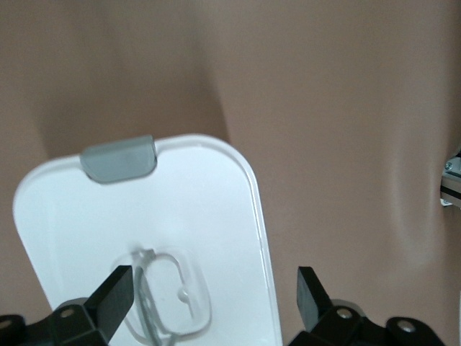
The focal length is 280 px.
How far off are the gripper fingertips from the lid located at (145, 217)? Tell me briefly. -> Approximately 0.128 m.
